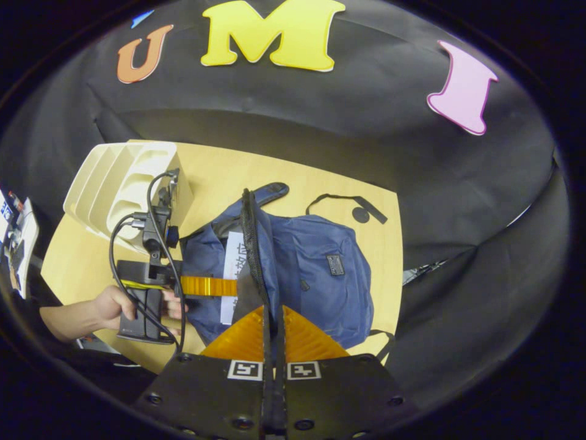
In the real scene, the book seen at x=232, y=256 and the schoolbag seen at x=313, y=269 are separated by 170 mm, point to point.
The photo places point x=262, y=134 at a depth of 571 mm.
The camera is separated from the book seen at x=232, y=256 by 379 mm.
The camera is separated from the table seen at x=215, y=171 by 612 mm.
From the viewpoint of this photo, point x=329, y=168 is 646 mm away.
